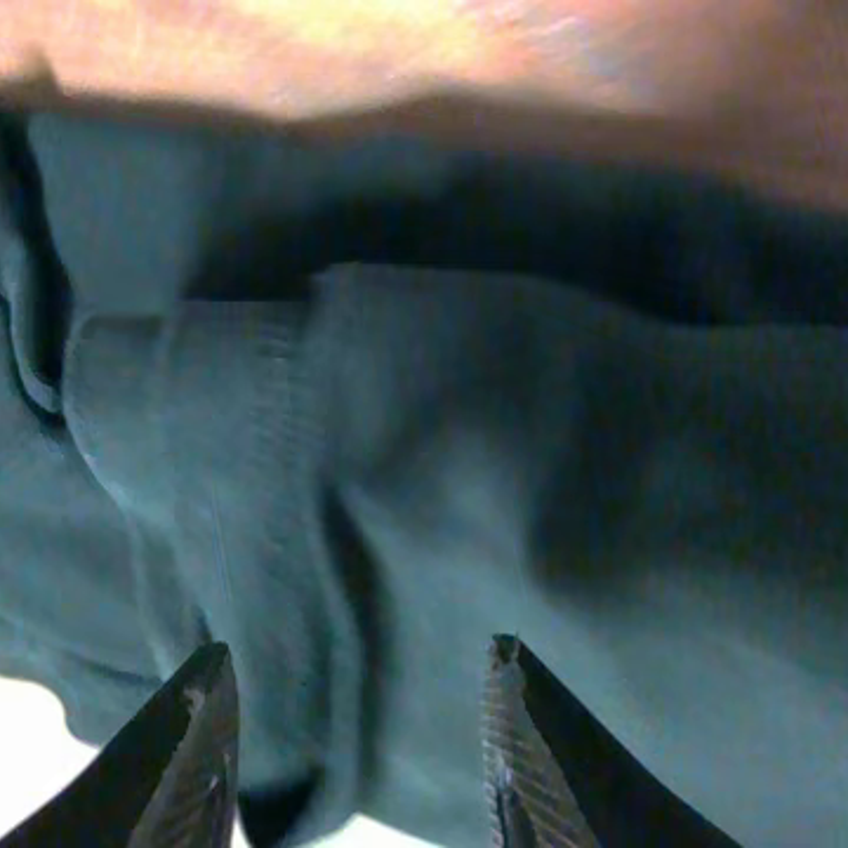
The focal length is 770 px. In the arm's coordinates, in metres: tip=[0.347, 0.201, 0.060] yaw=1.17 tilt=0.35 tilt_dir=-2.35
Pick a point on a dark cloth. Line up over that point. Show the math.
Dark cloth: at (97, 392)
Going straight down, the gripper lands at: (466, 495)
Error right in the image ≈ -0.062 m
Error up in the image ≈ 0.025 m
Image right, in the arm's axes = (cos(yaw), sin(yaw)) = (cos(1.17), sin(1.17)) = (0.390, 0.921)
Image up, in the arm's axes = (-sin(yaw), cos(yaw)) = (-0.921, 0.390)
Move = error right × image right + error up × image up = -0.062 × (0.390, 0.921) + 0.025 × (-0.921, 0.390) = (-0.047, -0.047) m
Target = tip + move = (0.347, 0.201) + (-0.047, -0.047) = (0.300, 0.154) m
Distance to move = √((-0.047)² + (-0.047)²) = 0.066 m
Lined up before the move (within 0.02 m)? 0.066 ≥ 0.02, so no
